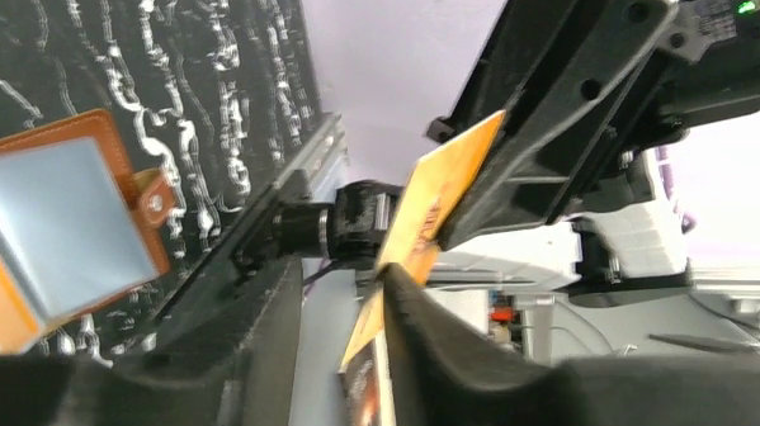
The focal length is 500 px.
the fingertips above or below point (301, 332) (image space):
above
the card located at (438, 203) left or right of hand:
right
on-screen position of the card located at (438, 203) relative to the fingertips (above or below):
above
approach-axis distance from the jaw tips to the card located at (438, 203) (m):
0.02
